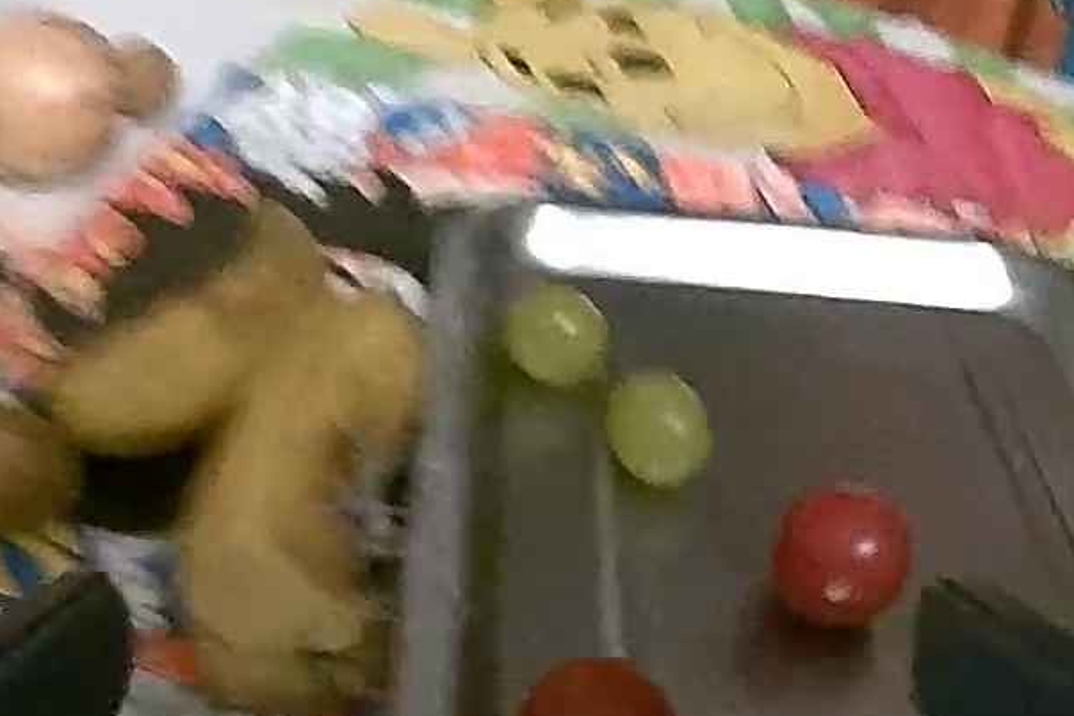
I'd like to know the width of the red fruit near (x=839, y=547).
Around 2.8cm across.
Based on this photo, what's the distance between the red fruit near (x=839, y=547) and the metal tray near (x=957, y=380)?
About 11.6cm, straight-line.
